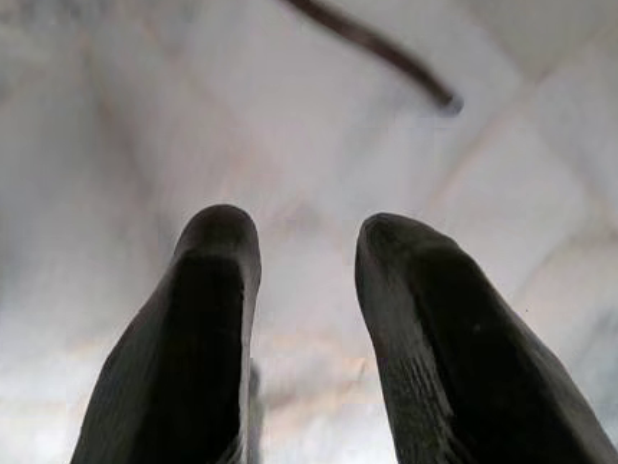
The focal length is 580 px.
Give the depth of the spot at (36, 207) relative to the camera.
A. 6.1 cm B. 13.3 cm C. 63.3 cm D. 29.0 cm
C
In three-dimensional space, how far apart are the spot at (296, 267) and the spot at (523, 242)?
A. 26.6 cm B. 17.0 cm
A
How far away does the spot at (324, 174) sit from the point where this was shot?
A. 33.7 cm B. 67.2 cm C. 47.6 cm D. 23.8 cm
B
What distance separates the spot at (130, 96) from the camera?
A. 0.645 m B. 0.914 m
A
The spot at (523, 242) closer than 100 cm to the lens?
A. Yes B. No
A
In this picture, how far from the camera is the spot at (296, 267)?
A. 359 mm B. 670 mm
B
